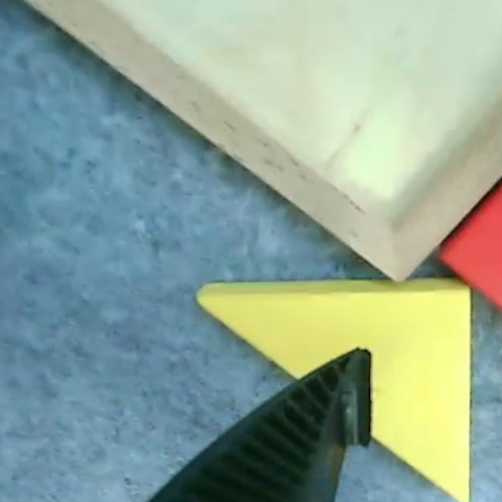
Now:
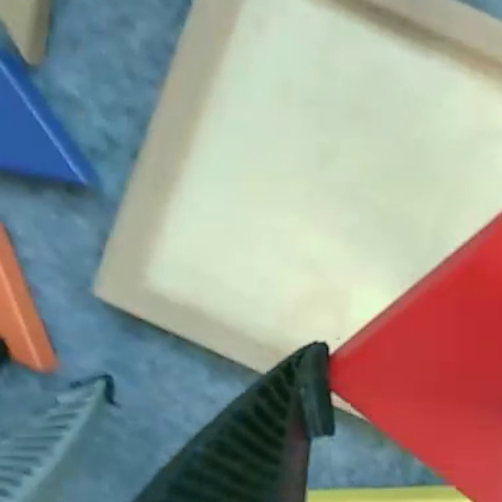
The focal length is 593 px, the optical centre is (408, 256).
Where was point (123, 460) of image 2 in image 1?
out of view
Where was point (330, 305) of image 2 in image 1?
[292, 34]
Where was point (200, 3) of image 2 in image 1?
out of view
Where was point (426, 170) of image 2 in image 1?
out of view
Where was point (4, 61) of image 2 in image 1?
out of view
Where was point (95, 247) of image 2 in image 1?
out of view
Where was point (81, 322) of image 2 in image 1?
out of view
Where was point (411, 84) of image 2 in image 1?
out of view
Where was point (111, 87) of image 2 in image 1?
out of view
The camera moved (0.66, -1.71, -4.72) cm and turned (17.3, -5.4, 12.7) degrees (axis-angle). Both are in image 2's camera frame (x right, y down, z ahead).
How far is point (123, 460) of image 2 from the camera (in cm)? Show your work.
Match in image 1: out of view, so can't triangulate
Depth by eye ≈ 19.5 cm
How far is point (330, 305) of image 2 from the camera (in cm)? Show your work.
Match in image 1: (292, 34)
Lens distortion: small
With the camera's turn undone = (292, 34) rotated by (-17.3, 5.4, -12.7) degrees = (330, 245)
Shift in y = 245 - 305 = -60 px
Pixels from centre = 245 - 256 = -11 px
Depth = (focal length * move down - pixels from centre * move ahead) / shift = (593 * (-1.71) - (-11) * (-4.72)) / (-60) = (-1014.03 - 51.92) / (-60) = -1065.95 / (-60) = 17.8 cm
